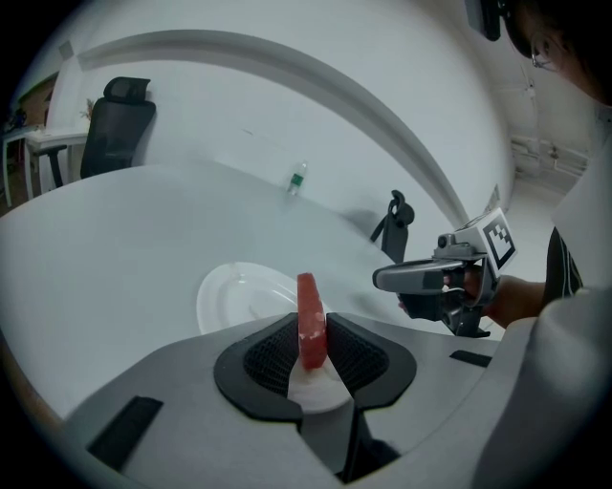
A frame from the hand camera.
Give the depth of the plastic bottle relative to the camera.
80.4 cm
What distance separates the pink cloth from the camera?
not found
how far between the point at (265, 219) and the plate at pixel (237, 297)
23.8 cm
